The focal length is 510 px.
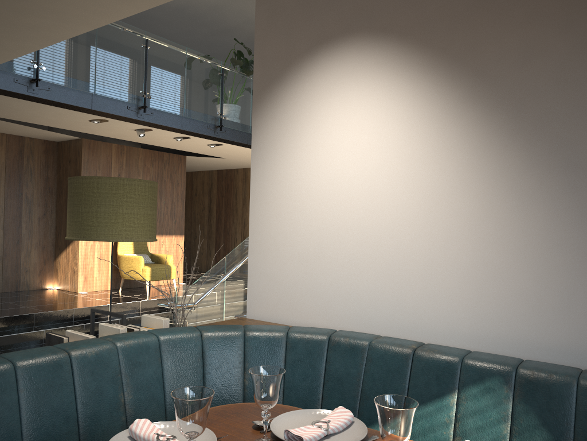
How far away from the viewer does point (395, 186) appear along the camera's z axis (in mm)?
2039

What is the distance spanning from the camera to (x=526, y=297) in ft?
5.72

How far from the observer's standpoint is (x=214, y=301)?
605 centimetres

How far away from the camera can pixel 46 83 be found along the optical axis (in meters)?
6.04

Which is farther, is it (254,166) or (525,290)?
(254,166)

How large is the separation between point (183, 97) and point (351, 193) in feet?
20.0

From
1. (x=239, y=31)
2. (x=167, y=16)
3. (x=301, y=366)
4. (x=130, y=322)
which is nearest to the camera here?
(x=301, y=366)

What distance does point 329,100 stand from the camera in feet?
7.33

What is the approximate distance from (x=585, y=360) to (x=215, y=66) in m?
7.53

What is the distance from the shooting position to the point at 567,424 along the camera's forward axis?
1.47 meters

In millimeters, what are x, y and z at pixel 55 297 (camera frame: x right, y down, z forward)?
(-3847, 1136, 8230)

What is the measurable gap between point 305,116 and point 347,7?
0.49 meters

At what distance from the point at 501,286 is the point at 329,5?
1.39 metres

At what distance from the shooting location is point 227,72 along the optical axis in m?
8.41

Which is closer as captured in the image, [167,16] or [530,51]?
[530,51]

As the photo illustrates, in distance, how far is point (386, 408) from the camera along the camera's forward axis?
3.58 ft

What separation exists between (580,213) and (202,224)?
12367 mm

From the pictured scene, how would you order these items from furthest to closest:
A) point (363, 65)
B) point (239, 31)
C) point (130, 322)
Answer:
point (239, 31)
point (130, 322)
point (363, 65)

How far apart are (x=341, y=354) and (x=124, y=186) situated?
1259 mm

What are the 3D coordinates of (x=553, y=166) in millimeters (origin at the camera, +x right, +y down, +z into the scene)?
(869, -204, 1700)

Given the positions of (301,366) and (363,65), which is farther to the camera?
(363,65)

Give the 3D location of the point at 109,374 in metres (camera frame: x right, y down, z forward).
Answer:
(-0.61, 0.49, 1.69)

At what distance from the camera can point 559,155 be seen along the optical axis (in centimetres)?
169
